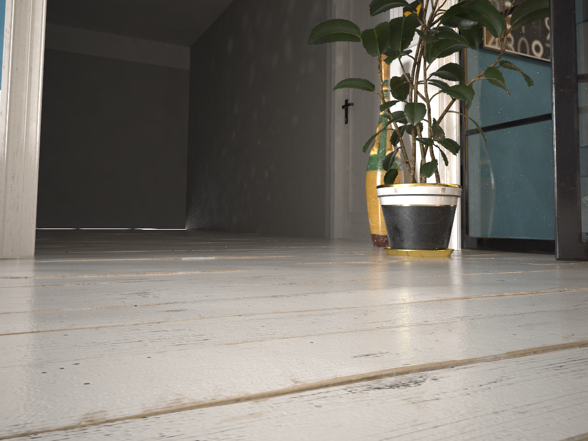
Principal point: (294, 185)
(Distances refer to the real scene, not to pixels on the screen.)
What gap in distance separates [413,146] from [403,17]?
0.54m

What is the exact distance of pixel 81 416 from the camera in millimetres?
349

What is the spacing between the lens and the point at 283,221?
5.01m

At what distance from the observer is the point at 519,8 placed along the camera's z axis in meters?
2.13

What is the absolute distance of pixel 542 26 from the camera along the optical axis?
2410 millimetres

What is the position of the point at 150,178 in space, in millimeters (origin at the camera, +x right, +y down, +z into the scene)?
(-2264, -109, 7997)

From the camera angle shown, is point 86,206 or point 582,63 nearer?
point 582,63

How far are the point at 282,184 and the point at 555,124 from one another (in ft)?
11.2

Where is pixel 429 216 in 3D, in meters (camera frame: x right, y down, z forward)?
(0.54, 0.12, 2.03)

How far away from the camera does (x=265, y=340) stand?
0.56 m

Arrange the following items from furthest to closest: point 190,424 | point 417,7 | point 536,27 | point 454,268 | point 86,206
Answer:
point 86,206 > point 417,7 > point 536,27 > point 454,268 > point 190,424

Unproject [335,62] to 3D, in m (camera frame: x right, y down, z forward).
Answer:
(0.35, -1.06, 4.35)

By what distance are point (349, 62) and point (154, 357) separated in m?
4.01

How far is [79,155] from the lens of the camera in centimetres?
754

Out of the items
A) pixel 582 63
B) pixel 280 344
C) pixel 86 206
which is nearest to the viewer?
pixel 280 344

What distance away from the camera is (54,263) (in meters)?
1.53

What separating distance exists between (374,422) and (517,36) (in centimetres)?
260

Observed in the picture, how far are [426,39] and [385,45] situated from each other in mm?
179

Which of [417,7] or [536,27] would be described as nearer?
[536,27]

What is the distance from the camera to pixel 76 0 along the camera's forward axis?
21.8 ft

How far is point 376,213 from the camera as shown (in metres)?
2.77

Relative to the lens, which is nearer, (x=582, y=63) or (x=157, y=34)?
(x=582, y=63)

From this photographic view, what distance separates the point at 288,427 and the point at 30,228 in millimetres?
1791
